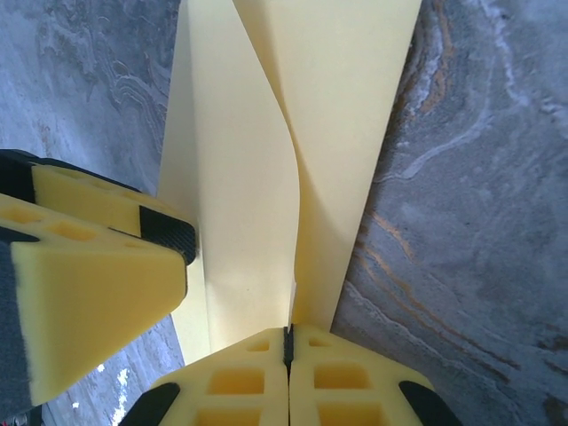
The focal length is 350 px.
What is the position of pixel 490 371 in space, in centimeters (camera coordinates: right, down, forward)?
(4.1, 3.2, 6.9)

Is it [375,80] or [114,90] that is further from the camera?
[114,90]

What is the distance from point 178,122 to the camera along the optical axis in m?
0.130

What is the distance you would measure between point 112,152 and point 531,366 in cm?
18.3

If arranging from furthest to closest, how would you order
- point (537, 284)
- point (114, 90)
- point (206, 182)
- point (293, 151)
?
point (114, 90), point (206, 182), point (293, 151), point (537, 284)

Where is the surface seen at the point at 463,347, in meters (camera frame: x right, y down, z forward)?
(0.037, 0.028, 0.072)

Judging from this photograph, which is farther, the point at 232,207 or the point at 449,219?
the point at 232,207

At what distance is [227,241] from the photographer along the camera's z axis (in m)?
0.115

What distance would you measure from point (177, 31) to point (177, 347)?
127 millimetres

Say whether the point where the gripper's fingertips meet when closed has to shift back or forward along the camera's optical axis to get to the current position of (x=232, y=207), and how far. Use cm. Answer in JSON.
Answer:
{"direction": "forward", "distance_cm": 1.9}

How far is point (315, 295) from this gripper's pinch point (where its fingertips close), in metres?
0.015

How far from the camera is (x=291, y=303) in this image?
100mm

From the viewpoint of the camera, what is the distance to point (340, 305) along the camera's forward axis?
0.091 m

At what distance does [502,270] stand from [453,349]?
0.020 meters

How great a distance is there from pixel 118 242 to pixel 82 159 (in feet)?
0.466

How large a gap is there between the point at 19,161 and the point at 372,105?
118 millimetres

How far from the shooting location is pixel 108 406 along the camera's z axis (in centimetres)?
20.8

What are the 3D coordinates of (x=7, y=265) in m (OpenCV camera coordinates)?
(-0.054, 0.010, 0.066)

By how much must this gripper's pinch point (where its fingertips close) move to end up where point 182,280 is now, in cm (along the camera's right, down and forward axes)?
(-3.0, -1.6, 0.5)

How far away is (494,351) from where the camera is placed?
0.068 meters

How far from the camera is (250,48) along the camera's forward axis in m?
0.100

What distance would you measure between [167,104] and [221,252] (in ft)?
0.213

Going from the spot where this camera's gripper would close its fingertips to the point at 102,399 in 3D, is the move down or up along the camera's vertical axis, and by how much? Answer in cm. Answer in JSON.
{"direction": "down", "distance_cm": 8.1}

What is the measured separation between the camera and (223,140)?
0.369 ft

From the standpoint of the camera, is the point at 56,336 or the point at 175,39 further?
the point at 175,39

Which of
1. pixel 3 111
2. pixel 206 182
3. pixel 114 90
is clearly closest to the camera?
pixel 206 182

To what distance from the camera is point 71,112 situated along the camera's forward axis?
205 millimetres
